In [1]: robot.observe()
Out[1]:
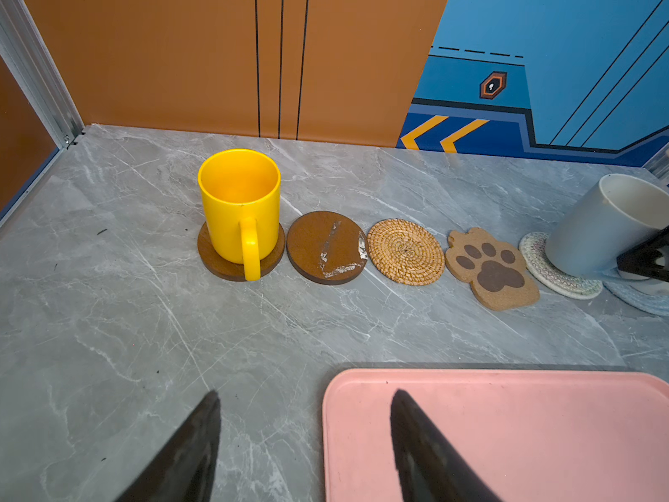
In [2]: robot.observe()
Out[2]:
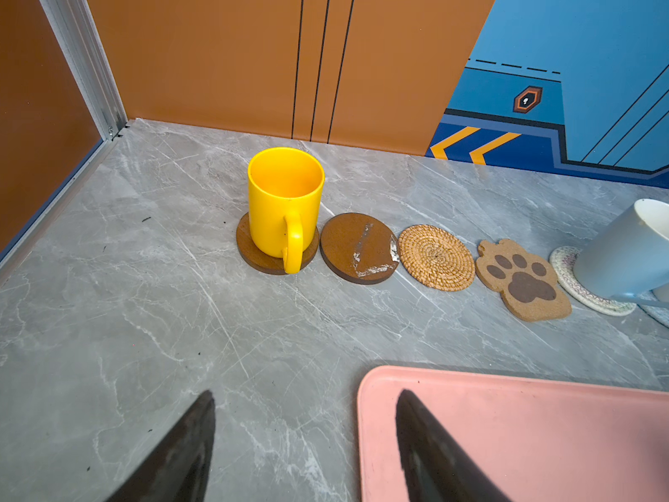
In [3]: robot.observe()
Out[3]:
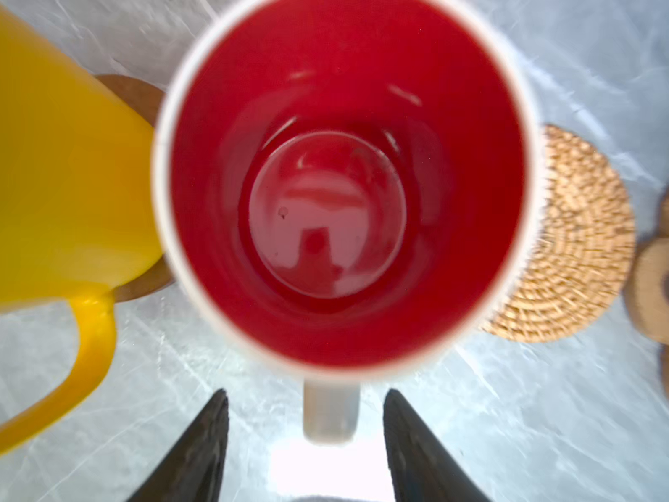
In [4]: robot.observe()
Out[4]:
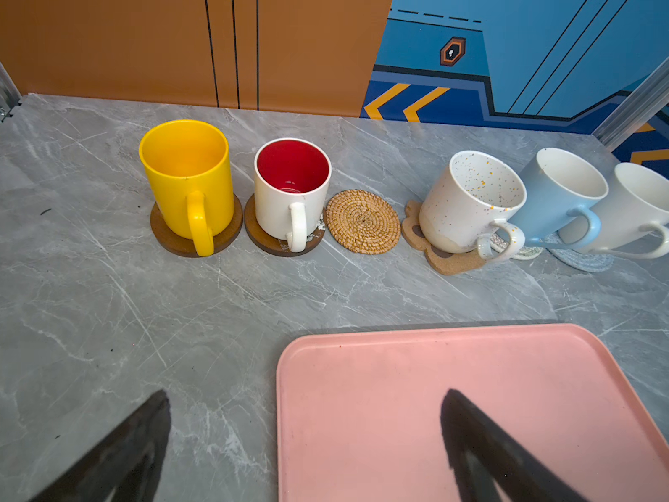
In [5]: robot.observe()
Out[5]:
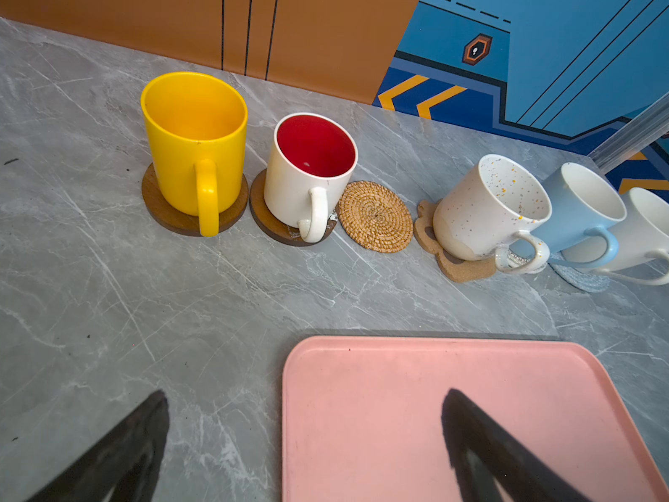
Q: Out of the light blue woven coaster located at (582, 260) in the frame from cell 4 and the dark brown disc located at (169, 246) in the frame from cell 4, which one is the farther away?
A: The light blue woven coaster.
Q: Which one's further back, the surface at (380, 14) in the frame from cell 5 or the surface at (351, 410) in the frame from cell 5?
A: The surface at (380, 14) in the frame from cell 5.
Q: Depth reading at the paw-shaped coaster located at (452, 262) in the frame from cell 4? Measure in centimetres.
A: 39.2 centimeters.
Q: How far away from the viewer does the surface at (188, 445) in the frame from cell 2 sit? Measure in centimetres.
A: 7.1 centimeters.
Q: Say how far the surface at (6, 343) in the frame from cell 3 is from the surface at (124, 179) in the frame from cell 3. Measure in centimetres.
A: 14.3 centimeters.
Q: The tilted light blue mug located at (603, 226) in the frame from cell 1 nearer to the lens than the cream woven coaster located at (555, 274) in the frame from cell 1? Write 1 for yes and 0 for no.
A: 1
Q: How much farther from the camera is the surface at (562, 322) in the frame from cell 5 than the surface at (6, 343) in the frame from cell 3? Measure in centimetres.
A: 26.4 centimeters.
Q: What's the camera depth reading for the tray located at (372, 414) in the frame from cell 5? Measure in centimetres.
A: 25.6 centimeters.
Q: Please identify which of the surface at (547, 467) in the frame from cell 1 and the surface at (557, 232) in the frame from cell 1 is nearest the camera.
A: The surface at (547, 467) in the frame from cell 1.
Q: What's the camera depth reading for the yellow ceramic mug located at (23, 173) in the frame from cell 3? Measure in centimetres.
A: 5.1 centimeters.
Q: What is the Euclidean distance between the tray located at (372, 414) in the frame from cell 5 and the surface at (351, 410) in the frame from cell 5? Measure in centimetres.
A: 1.9 centimeters.
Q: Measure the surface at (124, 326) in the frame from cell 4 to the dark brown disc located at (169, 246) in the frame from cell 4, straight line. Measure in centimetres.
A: 8.9 centimeters.
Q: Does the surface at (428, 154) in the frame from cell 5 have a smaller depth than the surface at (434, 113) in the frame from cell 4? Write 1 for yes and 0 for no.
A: 1
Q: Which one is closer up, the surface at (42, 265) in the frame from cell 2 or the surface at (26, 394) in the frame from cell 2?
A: The surface at (26, 394) in the frame from cell 2.
